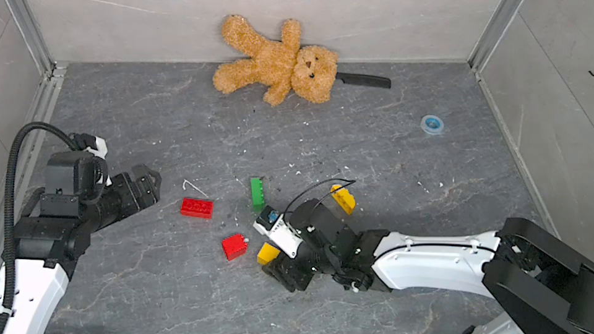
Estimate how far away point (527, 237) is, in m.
0.485
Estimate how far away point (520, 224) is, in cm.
49.8
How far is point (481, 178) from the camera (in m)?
1.018
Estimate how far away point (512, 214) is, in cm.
96.1
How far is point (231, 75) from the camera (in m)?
1.108
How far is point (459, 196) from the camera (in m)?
0.986
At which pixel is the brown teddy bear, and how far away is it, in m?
(284, 65), 1.134 m
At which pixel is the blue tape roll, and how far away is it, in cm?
(432, 125), 110.3 cm
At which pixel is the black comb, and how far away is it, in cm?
(367, 80), 119.6 cm
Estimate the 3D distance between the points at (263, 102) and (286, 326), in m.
0.519
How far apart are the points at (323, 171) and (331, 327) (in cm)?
32.6
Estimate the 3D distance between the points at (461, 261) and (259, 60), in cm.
72.1
